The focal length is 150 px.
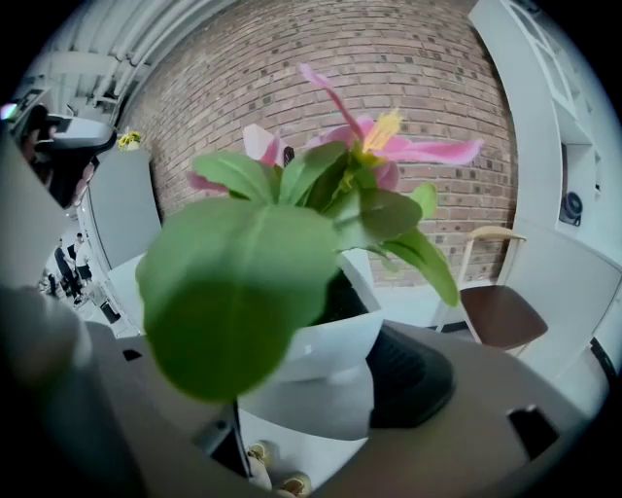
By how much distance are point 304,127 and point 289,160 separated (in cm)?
17.6

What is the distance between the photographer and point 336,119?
0.477m

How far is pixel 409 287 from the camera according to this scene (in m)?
0.670

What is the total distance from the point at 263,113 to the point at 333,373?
843 millimetres

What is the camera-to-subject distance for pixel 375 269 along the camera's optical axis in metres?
0.681

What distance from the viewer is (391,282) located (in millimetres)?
687

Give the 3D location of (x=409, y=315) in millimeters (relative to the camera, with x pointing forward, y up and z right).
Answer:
(674, -387, 534)

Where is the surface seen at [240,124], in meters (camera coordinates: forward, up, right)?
(0.551, 0.590, -0.349)

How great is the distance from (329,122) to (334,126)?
1.15 inches

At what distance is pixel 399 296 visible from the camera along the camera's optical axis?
0.677 metres

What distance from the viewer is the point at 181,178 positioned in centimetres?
73.6

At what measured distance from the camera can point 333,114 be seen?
0.471 meters

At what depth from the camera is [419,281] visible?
65.2cm

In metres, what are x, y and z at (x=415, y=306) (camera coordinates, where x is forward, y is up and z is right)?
(0.655, -0.330, 0.551)

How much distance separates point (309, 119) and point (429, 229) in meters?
0.700

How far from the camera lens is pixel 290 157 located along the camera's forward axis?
516 millimetres
